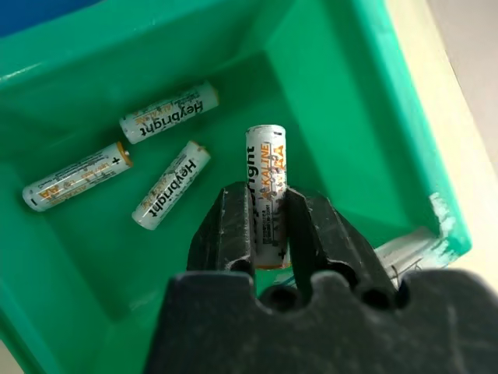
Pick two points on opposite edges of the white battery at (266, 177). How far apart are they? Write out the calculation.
True size ≈ 4.8 cm
Edge pixels: (265, 124), (270, 268)
Apparent size = √((270 - 265)² + (268 - 124)²) = 144 px
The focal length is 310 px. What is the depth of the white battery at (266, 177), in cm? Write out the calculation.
Distance from the camera = focal length · true size / apparent size = 310 · 4.8 / 144 = 10.3 cm
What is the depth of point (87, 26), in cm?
8.8
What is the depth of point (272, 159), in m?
0.102
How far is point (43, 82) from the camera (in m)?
0.093
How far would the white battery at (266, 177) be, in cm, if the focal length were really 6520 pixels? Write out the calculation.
Distance from the camera = focal length · true size / apparent size = 6520 · 4.8 / 144 = 217.3 cm
